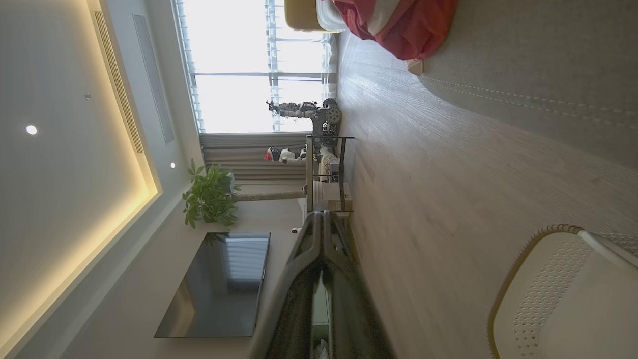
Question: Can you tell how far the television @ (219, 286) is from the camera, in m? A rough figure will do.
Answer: 2.44 m.

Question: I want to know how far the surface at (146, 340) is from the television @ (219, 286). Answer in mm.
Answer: 698 mm.

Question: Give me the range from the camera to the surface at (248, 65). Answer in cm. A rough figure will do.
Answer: 374 cm.

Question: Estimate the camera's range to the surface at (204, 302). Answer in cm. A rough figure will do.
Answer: 230 cm.

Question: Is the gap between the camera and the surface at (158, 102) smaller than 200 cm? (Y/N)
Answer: N.

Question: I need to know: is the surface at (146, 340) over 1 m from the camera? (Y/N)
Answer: Y.

